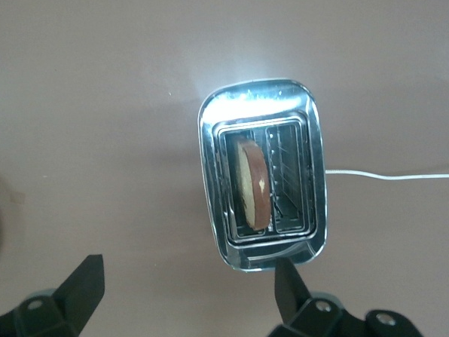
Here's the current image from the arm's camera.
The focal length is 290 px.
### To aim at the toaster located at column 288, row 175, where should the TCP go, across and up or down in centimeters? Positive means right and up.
[+12.9, +0.1]

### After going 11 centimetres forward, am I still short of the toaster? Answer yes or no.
yes

